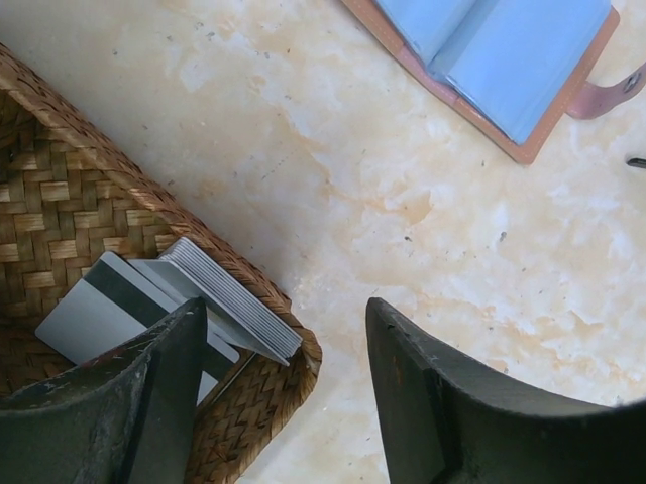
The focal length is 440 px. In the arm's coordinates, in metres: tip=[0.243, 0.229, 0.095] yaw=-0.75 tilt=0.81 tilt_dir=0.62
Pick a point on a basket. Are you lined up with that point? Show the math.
Basket: at (10, 194)
Spot straight below the gripper: (285, 304)
Offset right in the picture ≈ -0.115 m
Offset up in the picture ≈ 0.039 m
Picture right, in the arm's axes = (cos(yaw), sin(yaw)) = (cos(-0.75), sin(-0.75)) = (0.732, -0.682)
Picture up, in the arm's axes = (-sin(yaw), cos(yaw)) = (0.682, 0.732)
Move = offset right · picture right + offset up · picture up = -0.115 · (0.732, -0.682) + 0.039 · (0.682, 0.732) = (-0.058, 0.107) m
New position = tip + move = (0.243, 0.229) + (-0.058, 0.107) = (0.185, 0.336) m
Length of the move = √((-0.058)² + 0.107²) = 0.122 m
Lined up (within 0.02 m)? 0.122 ≥ 0.02, so no
